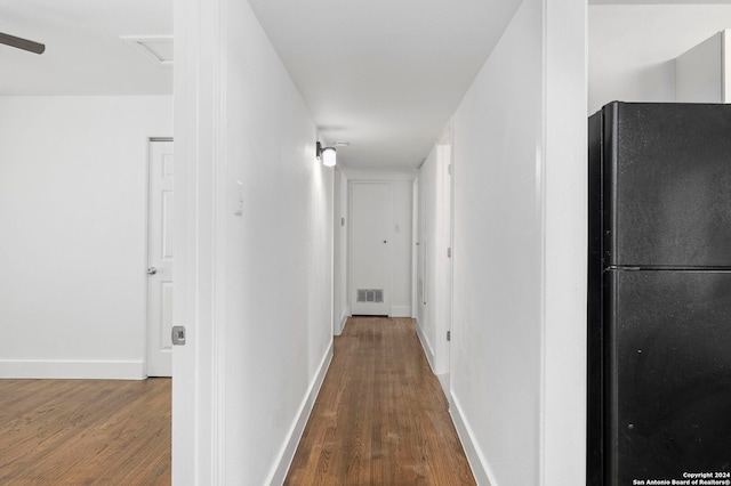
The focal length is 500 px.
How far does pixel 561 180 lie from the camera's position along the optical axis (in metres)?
1.63

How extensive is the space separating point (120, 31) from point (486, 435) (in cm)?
300

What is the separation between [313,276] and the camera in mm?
4008

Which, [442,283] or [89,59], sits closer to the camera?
[89,59]

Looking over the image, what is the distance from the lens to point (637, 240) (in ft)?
5.15

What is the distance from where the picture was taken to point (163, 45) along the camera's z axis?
9.94ft

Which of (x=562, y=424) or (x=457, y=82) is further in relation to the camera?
(x=457, y=82)

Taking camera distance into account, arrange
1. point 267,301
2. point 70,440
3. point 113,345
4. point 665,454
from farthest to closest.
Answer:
point 113,345 → point 70,440 → point 267,301 → point 665,454

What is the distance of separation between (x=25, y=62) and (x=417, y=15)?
9.47ft

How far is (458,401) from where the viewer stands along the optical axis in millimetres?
3441

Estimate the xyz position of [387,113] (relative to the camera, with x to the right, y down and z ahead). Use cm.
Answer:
(17, -101, 388)

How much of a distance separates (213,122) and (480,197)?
5.47 feet

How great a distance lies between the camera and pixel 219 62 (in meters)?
1.67

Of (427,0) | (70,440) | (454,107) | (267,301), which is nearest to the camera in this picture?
(427,0)

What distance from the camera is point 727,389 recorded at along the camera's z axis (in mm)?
1555

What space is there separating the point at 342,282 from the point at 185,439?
558 cm

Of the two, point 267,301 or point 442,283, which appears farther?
point 442,283

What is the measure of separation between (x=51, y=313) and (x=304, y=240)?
2512mm

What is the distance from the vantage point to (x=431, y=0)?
1991mm

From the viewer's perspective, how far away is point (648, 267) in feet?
5.14

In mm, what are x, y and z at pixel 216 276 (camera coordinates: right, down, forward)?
(-494, 112, 1650)

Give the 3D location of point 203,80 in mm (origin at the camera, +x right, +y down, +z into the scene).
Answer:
(-514, -518, 1585)

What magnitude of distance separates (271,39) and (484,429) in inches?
89.3
